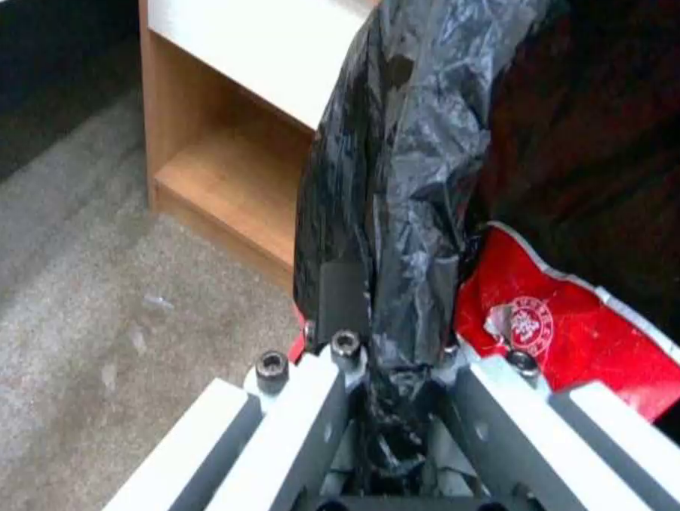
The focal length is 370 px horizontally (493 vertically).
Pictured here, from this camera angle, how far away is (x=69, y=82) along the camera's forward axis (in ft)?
2.650

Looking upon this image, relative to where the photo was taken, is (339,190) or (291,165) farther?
(291,165)

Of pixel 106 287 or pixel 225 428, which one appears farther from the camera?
pixel 106 287

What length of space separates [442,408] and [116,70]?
3.392 feet

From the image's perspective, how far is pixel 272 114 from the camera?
2.810 ft

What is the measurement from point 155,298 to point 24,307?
7.07 inches

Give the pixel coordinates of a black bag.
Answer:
(395, 171)

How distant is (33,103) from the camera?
74.4 cm

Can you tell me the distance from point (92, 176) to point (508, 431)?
0.822m

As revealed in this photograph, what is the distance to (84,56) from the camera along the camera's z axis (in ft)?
2.838

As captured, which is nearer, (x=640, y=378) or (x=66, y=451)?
(x=640, y=378)

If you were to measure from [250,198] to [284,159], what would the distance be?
124 mm

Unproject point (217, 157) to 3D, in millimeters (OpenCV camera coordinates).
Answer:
(-245, -147, 729)

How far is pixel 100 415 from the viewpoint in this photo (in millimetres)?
500

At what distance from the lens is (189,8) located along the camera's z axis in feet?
1.553

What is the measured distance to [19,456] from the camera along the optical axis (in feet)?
1.473

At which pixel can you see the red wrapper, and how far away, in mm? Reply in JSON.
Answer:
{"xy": [570, 332], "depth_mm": 243}

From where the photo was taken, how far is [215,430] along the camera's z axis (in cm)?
7.0

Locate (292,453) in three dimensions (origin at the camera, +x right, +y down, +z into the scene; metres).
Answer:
(-0.008, 0.026, 0.065)
